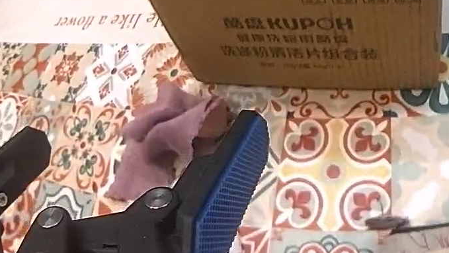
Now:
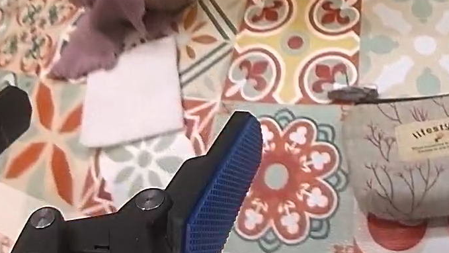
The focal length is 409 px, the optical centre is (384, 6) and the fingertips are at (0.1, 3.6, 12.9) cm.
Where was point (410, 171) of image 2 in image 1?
out of view
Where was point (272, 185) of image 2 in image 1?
out of view
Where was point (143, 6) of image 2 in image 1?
[191, 148]
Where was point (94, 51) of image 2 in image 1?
[148, 178]
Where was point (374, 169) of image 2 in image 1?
out of view
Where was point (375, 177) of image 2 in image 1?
out of view
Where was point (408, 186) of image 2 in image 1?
out of view
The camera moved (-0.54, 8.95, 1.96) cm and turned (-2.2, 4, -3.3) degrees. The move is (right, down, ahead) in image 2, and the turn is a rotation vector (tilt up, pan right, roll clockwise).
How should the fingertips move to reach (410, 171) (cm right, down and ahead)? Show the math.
In image 1: out of view, so can't triangulate
Depth ≈ 19.4 cm
Right of the camera ≈ 1.3 cm
Down from the camera ≈ 8.3 cm
From the fingertips = (right, down, depth) − fingertips = (1.3, 8.3, 19.4) − (0.1, 3.6, 12.9) = (1.2, 4.7, 6.5) cm
Between the fingers? no
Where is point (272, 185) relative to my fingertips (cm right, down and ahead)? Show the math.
In image 1: out of view, so can't triangulate
Depth ≈ 21.1 cm
Right of the camera ≈ -6.4 cm
Down from the camera ≈ 10.2 cm
From the fingertips = (right, down, depth) − fingertips = (-6.4, 10.2, 21.1) − (0.1, 3.6, 12.9) = (-6.5, 6.6, 8.2) cm
Between the fingers? no
